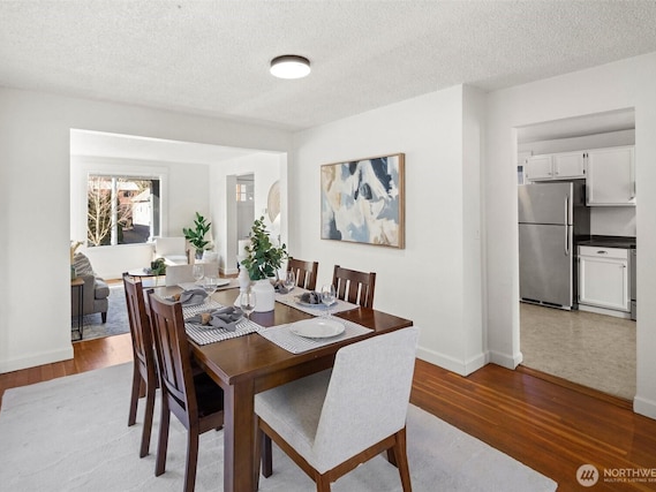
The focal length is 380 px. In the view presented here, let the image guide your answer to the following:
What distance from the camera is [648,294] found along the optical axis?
2621 millimetres

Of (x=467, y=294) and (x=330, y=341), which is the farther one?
(x=467, y=294)

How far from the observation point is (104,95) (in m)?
3.29

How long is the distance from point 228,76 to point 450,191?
2.02 metres

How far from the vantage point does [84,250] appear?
22.5 ft

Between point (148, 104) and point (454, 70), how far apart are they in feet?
9.06

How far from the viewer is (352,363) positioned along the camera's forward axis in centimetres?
136

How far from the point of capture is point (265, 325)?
2076mm

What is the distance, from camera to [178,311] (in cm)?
160

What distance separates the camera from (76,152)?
21.1 ft

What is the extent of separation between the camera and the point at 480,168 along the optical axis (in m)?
3.38

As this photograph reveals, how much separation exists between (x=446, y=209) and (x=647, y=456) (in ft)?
6.61

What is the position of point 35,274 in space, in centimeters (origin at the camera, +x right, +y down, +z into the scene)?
(-256, 25, 324)

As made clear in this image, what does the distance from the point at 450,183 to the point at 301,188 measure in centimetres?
216

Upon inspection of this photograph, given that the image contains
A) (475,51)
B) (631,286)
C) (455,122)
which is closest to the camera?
(475,51)

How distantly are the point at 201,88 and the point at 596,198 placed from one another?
495cm

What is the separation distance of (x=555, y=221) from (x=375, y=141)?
2.88 metres

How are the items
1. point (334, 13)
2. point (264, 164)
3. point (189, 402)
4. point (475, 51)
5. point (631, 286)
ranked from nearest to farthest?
point (189, 402) → point (334, 13) → point (475, 51) → point (631, 286) → point (264, 164)

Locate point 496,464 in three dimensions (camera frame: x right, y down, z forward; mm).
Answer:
(896, 1169, 2075)

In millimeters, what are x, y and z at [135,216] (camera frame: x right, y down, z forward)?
(-3894, -606, 7570)

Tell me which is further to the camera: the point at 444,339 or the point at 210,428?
the point at 444,339

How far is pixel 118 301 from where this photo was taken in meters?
5.50

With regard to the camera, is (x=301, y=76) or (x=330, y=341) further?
(x=301, y=76)
